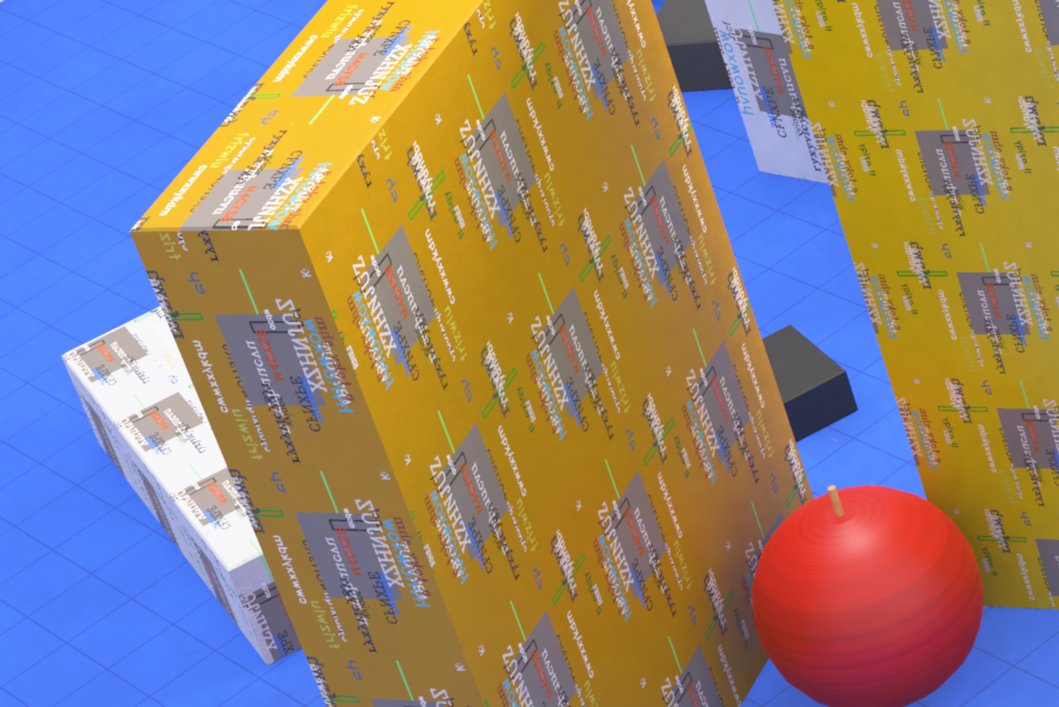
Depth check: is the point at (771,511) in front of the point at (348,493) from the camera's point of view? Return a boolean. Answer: False
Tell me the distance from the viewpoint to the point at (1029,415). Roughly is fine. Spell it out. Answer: One hundred twenty-seven centimetres
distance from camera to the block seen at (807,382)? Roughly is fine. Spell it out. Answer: One hundred forty-four centimetres
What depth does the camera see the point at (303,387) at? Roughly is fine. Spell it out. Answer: One hundred fourteen centimetres
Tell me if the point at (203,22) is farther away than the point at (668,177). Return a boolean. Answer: True
